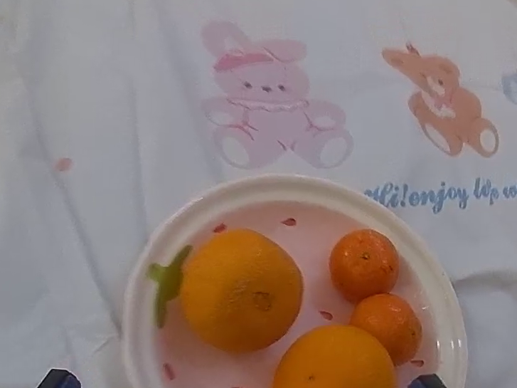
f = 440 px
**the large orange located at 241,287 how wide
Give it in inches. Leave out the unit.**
2.4

